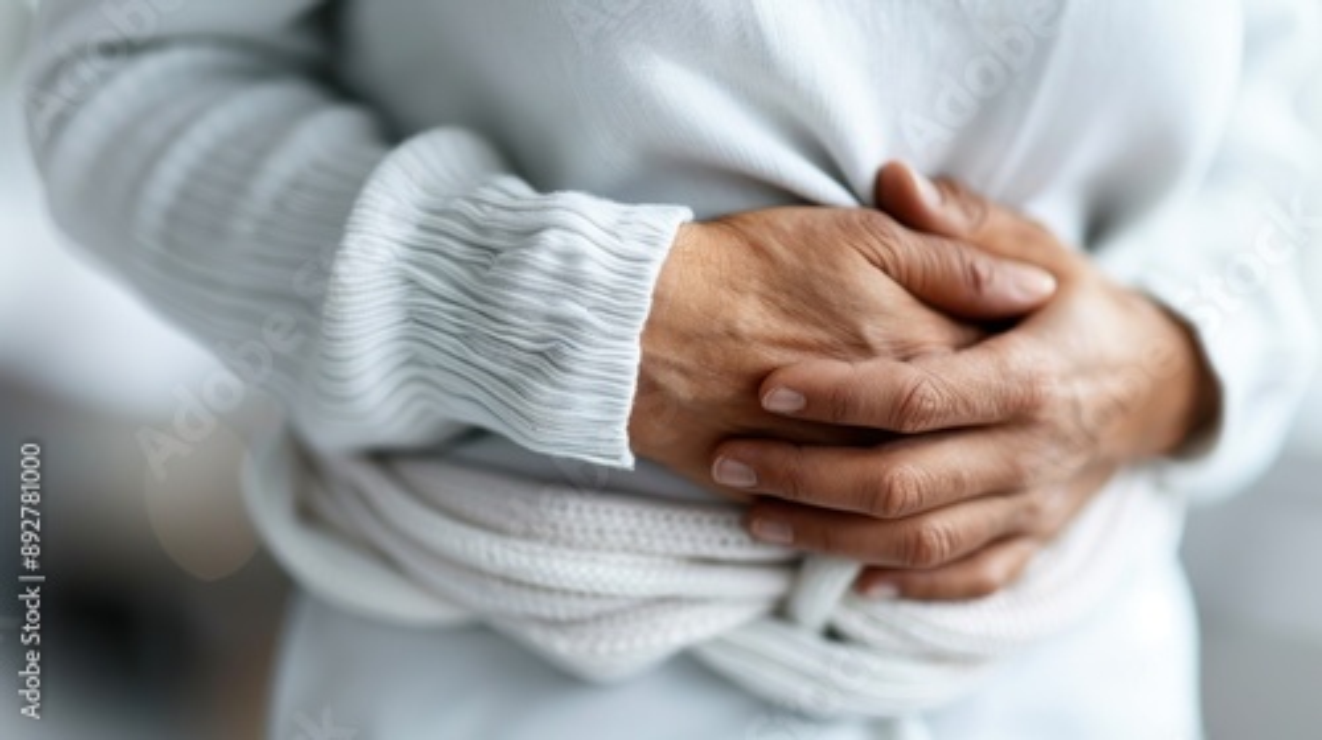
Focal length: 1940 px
Operator: Depth-wise, which is further back, the point at column 1098, row 170 or the ribbed sleeve cuff at column 493, row 302?
Robot: That's the point at column 1098, row 170.
Operator: Camera distance of the point at column 918, row 503?
Robot: That's 67.9 cm.
Operator: Quick one: depth of the point at column 765, row 627?
Robot: The depth is 69.8 cm.
Operator: Distance of the point at column 976, row 506 from the lens?
Robot: Roughly 71.0 cm from the viewpoint.
Operator: How distant is the ribbed sleeve cuff at column 493, row 302 from the point at column 765, row 627?
Robot: I get 15.7 cm.
